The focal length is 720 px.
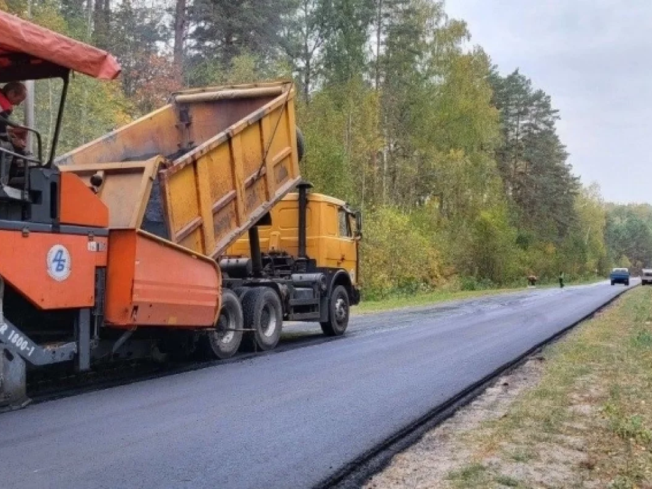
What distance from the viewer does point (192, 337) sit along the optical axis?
9007 mm

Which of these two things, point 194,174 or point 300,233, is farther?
point 300,233

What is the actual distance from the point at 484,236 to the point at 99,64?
125 ft

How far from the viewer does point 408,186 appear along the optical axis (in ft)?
125

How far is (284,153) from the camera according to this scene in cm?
1081

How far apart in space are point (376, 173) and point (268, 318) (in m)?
24.8

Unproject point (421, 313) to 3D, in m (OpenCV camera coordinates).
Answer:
(2.46, 1.77, 18.59)

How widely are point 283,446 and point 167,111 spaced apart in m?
6.98

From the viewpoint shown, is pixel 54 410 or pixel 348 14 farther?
pixel 348 14

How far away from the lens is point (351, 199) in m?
27.5

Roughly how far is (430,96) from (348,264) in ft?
86.4

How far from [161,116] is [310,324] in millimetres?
6534

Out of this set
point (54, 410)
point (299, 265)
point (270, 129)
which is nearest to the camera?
point (54, 410)

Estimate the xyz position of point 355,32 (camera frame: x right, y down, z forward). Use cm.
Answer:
(134, -968, 3293)

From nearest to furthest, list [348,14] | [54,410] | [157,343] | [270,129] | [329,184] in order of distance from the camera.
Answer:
[54,410] → [157,343] → [270,129] → [329,184] → [348,14]

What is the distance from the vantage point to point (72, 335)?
22.4ft

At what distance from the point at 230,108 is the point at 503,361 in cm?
539

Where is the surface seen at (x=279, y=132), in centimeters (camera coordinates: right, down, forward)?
(-68, -165, 1061)

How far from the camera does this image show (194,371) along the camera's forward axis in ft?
27.5

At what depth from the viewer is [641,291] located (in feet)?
124

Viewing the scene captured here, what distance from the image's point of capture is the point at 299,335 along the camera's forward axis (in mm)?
13268

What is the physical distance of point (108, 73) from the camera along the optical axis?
628 centimetres
